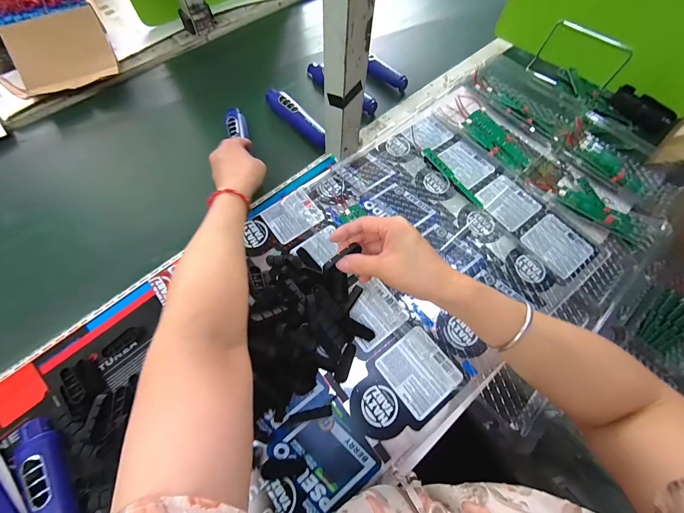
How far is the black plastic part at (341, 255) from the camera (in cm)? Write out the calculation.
Opposite edges: (322, 267), (360, 246)
Real size ≈ 4.9 cm
Size in the image = √((360 − 322)² + (267 − 246)²) = 43 px
Focal length ≈ 290 px
Distance = focal length × real size / size in the image = 290 × 4.9 / 43 = 33.0 cm
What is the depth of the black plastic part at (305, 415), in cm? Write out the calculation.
Opposite edges: (283, 423), (332, 410)
Real size ≈ 6.0 cm
Size in the image = √((332 − 283)² + (423 − 410)²) = 51 px
Distance = focal length × real size / size in the image = 290 × 6.0 / 51 = 34.1 cm
